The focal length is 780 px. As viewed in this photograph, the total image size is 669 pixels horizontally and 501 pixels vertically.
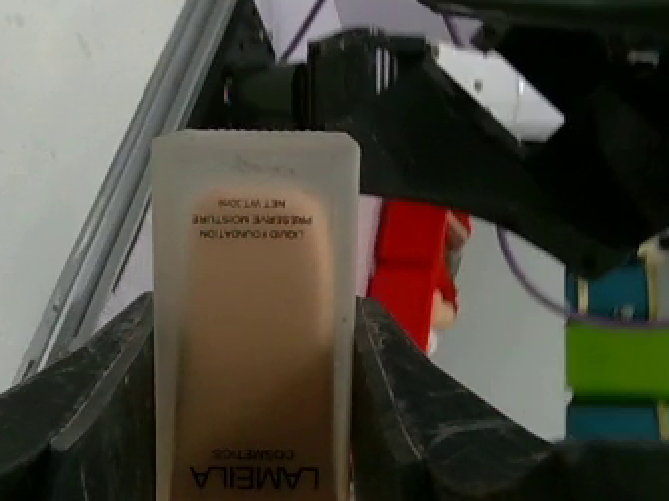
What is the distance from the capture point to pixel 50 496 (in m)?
0.075

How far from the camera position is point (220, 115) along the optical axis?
1.837ft

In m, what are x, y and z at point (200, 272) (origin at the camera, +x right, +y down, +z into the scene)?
(-0.021, 0.003, 0.119)

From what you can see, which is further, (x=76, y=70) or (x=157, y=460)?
(x=76, y=70)

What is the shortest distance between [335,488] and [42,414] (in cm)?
5.3

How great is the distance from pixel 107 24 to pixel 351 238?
362 millimetres

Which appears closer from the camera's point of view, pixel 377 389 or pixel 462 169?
pixel 377 389

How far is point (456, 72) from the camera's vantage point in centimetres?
51.5

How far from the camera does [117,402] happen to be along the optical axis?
0.100m

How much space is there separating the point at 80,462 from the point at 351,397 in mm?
53

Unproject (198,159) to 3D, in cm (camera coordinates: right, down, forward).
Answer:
(-2.1, -1.4, 11.7)

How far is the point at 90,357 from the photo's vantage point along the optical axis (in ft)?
0.351

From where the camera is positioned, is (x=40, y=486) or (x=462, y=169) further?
(x=462, y=169)

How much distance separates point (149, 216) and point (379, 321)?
1.197 ft

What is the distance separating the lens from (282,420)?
0.121 m

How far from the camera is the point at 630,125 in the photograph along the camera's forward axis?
0.832ft

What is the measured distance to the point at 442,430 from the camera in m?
0.084

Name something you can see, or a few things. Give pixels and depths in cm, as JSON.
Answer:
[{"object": "tan foundation tube", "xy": [254, 317], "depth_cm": 12.0}]
